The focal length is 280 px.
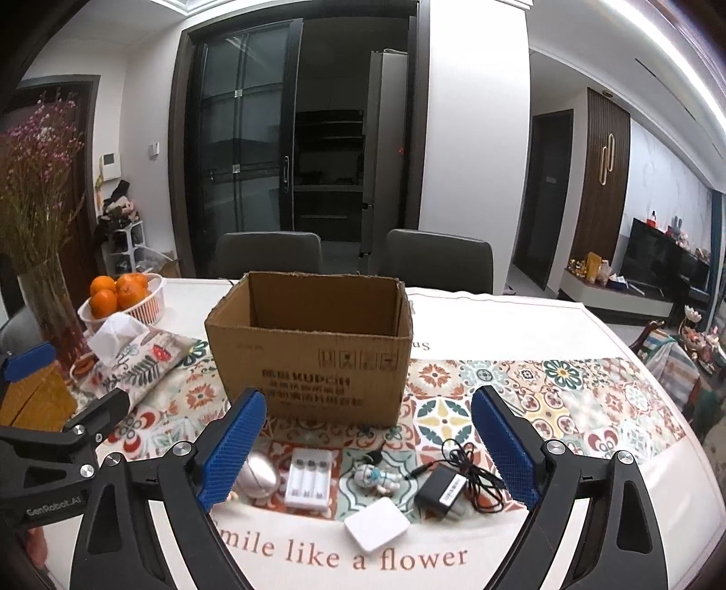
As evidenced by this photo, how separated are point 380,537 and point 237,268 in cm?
79.7

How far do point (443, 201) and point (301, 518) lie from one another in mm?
1470

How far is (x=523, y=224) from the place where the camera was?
3.136 metres

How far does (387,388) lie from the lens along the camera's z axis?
0.302 meters

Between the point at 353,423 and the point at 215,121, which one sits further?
the point at 215,121

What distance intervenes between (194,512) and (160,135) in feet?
6.737

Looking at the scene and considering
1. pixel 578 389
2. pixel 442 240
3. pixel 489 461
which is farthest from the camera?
pixel 442 240

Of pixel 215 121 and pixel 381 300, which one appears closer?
pixel 381 300

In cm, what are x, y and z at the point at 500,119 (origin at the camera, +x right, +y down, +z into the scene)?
(70.9, -103.0, 110.4)

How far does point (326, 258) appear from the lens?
9.479ft

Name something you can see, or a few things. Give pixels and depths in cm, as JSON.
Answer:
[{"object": "silver egg-shaped case", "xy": [258, 476], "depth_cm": 24.2}, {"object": "open cardboard box", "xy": [313, 344], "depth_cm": 27.4}, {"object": "white battery charger", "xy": [308, 483], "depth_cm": 26.0}, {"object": "black power adapter", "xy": [442, 492], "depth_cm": 23.6}, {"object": "white square box", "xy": [376, 524], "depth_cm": 21.1}, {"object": "floral cover", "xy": [135, 354], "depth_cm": 33.2}]

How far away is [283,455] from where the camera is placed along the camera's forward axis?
297 millimetres

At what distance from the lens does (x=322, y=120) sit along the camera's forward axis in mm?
2738

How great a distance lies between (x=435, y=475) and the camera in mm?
255

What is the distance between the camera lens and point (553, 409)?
0.362 m

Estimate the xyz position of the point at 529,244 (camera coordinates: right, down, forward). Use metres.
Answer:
(2.074, -0.872, 3.068)

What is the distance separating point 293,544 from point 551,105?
380.3 cm

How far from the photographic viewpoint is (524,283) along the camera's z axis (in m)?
2.821
